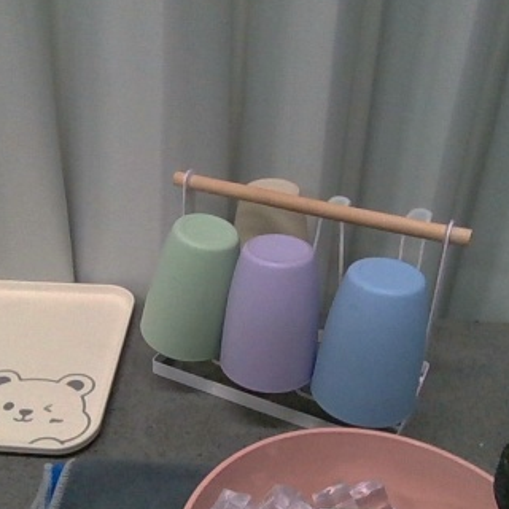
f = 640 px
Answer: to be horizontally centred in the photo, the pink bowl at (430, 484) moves left.
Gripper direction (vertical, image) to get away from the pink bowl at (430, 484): up.
